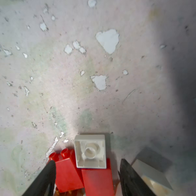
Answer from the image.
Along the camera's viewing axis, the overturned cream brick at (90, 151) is 11.8 centimetres out.
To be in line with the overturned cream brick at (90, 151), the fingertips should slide 0.6 centimetres right.
